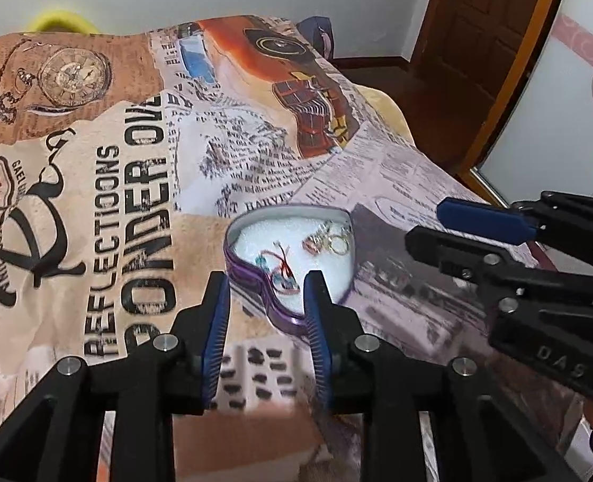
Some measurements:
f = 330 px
| the surface at (x=386, y=60) depth value | 190.9 centimeters |
| farther from camera (the surface at (x=165, y=374) vs the surface at (x=449, y=99)) | the surface at (x=449, y=99) |
| camera-nearest of the surface at (x=530, y=309) and the surface at (x=388, y=18) | the surface at (x=530, y=309) |
| distance from the surface at (x=386, y=60) to the surface at (x=270, y=197) | 208.8 centimeters |
